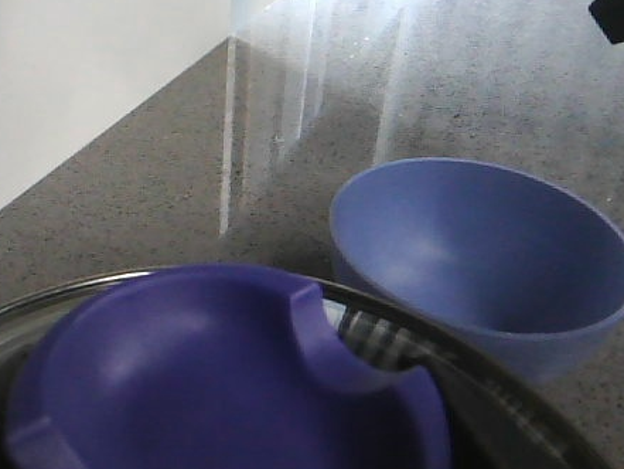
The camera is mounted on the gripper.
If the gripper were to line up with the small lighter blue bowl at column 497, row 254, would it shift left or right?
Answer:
right
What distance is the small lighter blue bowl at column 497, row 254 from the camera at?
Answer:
approx. 41.0 centimeters
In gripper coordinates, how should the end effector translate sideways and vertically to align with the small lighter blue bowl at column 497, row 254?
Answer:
right: 16.1 centimeters, then down: 10.1 centimeters
